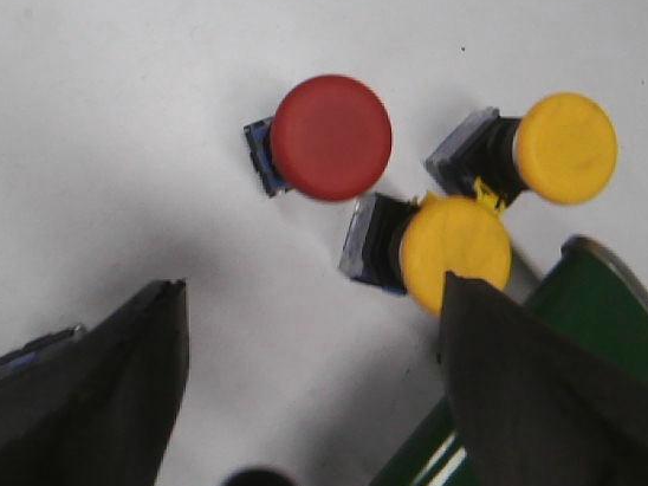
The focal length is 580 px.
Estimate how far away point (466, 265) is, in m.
0.187
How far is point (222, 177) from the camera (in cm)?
24.3
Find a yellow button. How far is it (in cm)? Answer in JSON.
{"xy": [565, 151], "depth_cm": 20.1}
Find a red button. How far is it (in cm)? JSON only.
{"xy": [331, 124], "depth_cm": 17.7}
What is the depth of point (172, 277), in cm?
23.7
